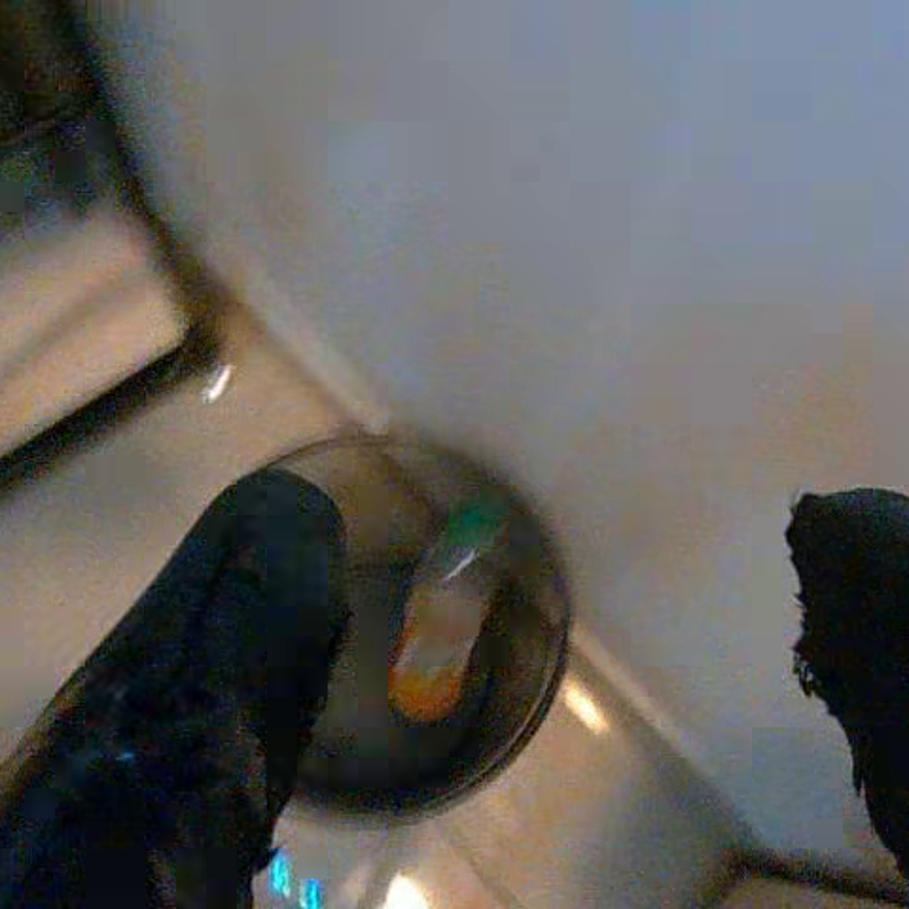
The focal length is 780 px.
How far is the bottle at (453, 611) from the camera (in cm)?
60.5
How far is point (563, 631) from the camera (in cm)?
57.5
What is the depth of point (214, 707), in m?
0.065
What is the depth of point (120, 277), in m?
0.851
